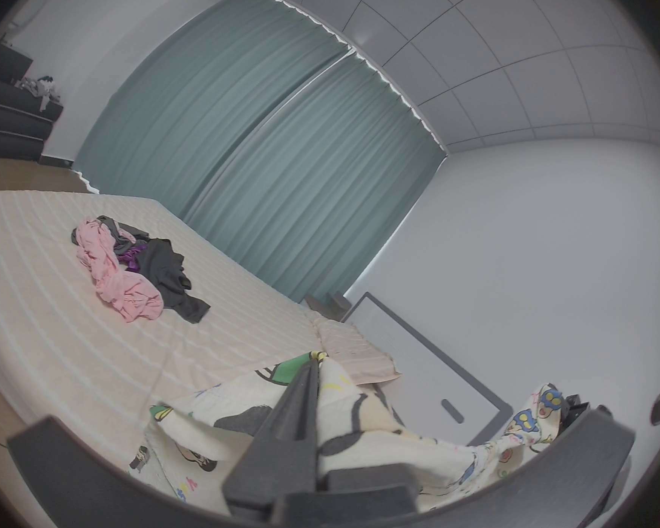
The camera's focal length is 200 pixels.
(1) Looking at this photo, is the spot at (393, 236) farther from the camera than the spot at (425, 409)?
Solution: yes
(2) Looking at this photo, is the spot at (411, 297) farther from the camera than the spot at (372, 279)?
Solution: no
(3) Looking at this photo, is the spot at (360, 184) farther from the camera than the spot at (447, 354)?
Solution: yes
